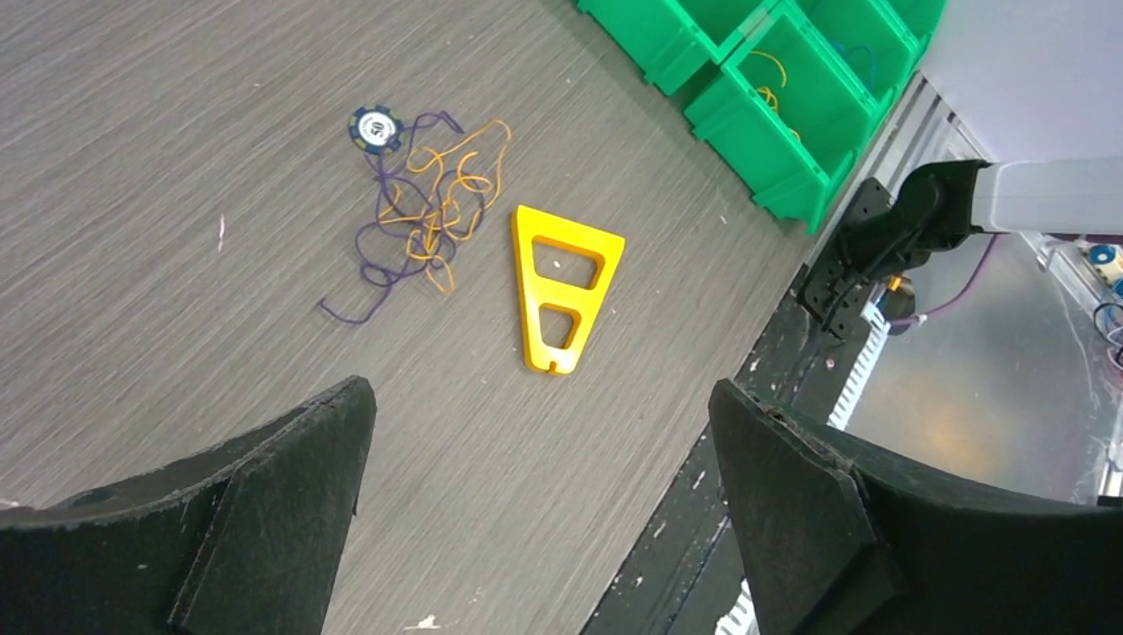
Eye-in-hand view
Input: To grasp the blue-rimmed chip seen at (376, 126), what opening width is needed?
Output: It measures about 3.9cm.
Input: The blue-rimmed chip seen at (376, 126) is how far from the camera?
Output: 43.1cm or so.
